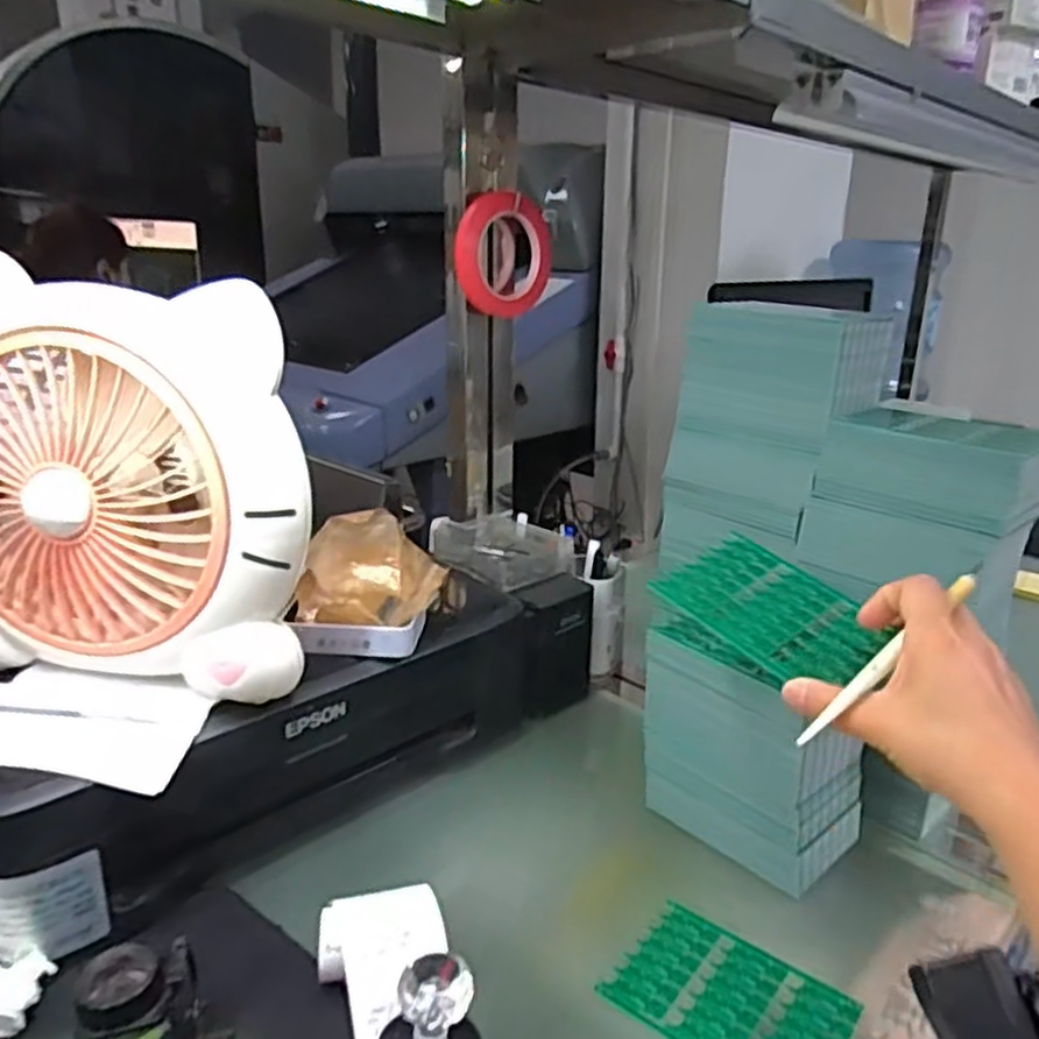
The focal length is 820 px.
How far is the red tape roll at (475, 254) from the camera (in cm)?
80.4
